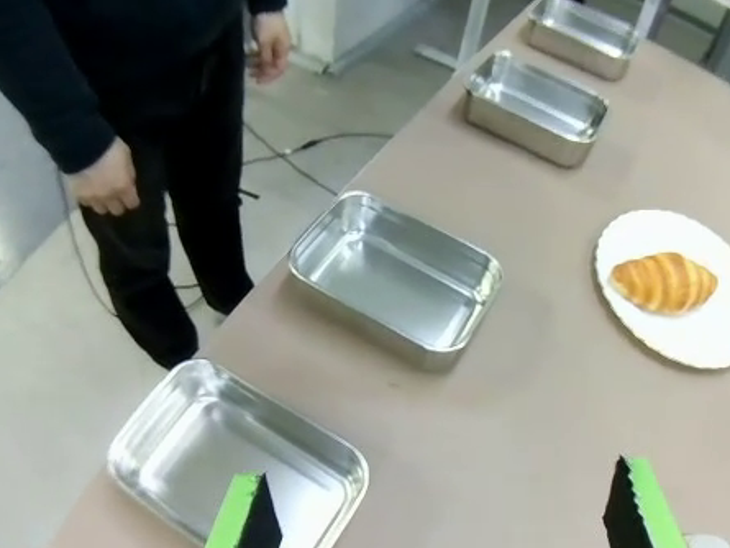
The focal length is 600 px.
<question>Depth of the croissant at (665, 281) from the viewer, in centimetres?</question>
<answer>Around 58 cm.</answer>
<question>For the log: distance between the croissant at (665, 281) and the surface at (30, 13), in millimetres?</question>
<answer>743 mm</answer>
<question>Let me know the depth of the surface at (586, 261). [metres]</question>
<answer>Roughly 0.64 m from the viewpoint.</answer>
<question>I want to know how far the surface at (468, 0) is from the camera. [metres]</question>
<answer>Estimated at 2.74 m.</answer>
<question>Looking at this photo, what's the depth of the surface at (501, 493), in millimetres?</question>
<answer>Roughly 479 mm from the viewpoint.</answer>
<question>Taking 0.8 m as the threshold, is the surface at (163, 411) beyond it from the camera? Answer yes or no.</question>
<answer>No.</answer>
